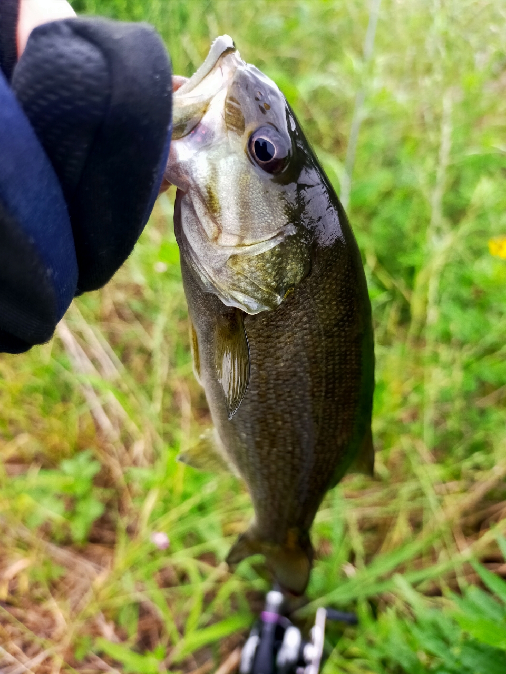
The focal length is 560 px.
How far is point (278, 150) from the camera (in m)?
0.200
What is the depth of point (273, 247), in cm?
20.8
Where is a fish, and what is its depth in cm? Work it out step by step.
Position in the image: (270, 306)
Endpoints: (226, 35), (303, 589)
Apparent span = √((303 - 226)² + (589 - 35)²) = 559 px
Actual span ≈ 22.0 cm
Depth = focal length × actual span / apparent span = 560 × 22.0 / 559 = 22.0 cm
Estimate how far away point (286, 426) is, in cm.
25.3
